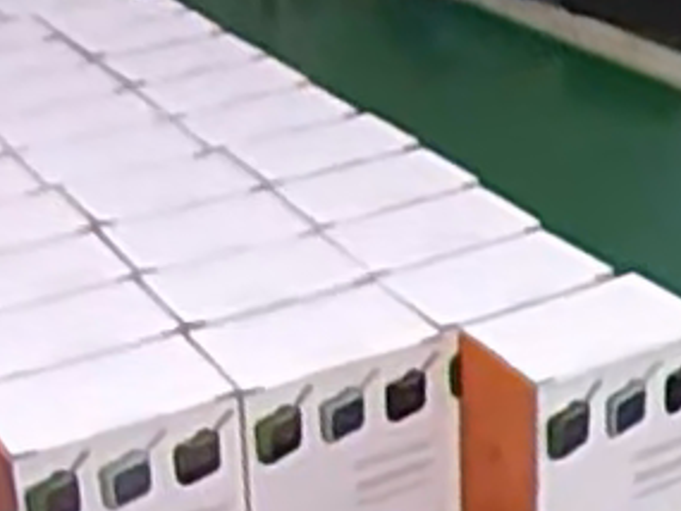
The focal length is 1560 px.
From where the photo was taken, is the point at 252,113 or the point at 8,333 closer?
the point at 8,333

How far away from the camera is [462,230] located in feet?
2.597

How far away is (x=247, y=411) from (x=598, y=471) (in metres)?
0.157

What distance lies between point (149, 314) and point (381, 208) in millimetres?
158

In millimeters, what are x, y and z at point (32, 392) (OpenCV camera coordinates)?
(-128, 57, 653)

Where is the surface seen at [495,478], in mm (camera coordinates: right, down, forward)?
(70, 101, 703)

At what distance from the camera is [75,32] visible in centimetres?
110.7

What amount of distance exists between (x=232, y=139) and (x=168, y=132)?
46mm

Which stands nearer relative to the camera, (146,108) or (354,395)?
(354,395)

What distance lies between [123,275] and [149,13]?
0.447 metres

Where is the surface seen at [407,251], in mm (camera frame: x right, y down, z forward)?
(33, -2, 772)

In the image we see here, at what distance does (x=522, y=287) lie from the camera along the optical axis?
731 millimetres

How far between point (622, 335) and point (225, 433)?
0.177 metres

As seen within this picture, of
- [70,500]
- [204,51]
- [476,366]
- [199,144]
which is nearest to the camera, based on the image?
[70,500]

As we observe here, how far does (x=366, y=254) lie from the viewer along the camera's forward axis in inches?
30.23

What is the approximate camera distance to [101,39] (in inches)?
42.92

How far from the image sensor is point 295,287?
743 mm

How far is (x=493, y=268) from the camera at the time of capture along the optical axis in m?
0.752

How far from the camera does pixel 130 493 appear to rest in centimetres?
64.4

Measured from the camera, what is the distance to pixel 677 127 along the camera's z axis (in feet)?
4.647

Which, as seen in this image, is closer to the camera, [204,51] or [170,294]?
[170,294]

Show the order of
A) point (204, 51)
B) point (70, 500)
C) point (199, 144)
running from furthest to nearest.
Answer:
point (204, 51) > point (199, 144) > point (70, 500)

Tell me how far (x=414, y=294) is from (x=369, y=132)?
0.684 ft
